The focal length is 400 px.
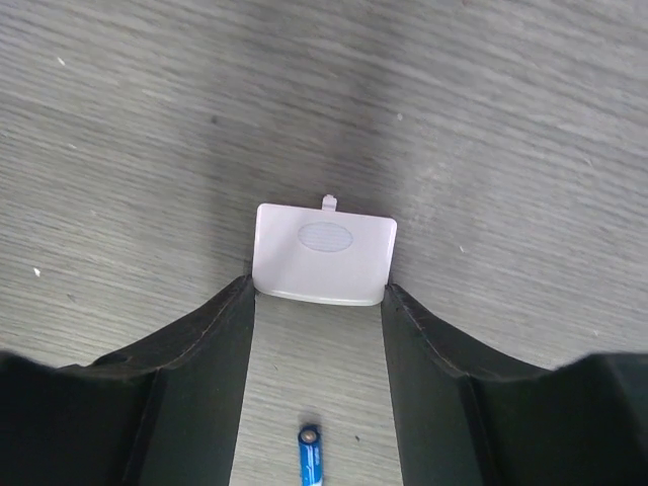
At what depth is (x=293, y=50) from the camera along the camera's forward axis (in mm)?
119

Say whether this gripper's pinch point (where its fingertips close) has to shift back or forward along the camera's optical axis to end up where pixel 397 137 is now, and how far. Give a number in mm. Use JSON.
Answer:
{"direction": "back", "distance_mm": 20}

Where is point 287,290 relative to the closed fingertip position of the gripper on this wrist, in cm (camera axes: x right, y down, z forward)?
(-1.1, -0.1, -0.8)

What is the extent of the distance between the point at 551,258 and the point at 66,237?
0.587 feet

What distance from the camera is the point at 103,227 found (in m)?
0.142

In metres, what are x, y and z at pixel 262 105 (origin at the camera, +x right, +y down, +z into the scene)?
(-0.020, -0.044, 0.126)

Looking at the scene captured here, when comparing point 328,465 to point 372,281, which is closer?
point 372,281

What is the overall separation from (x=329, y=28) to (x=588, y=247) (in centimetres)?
11.9

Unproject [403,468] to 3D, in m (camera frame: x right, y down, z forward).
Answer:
(0.022, 0.064, 0.111)

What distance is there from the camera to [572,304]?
0.505ft

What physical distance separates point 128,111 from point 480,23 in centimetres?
11.2

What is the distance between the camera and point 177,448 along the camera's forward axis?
2.84 inches

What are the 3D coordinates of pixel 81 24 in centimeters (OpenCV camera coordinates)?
(-7.3, -6.5, 11.7)

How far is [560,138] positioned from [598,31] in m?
0.031

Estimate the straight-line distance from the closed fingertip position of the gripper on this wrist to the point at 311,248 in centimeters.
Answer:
2.0

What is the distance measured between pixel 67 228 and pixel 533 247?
0.557ft

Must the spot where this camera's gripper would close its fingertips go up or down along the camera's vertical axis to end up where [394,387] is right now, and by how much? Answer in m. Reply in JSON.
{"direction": "down", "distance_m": 0.027}

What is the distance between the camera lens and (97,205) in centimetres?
13.9

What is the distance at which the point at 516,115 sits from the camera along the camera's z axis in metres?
0.127

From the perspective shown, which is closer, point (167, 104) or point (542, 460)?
point (542, 460)

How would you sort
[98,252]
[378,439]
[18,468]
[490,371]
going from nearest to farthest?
[18,468]
[490,371]
[98,252]
[378,439]

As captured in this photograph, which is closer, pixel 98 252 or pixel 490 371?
pixel 490 371

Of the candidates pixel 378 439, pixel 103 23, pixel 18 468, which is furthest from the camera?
pixel 378 439

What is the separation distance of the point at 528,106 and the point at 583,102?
18 millimetres

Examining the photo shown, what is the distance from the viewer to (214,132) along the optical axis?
5.08 inches

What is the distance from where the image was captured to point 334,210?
13.7 cm

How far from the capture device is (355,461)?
0.617 feet
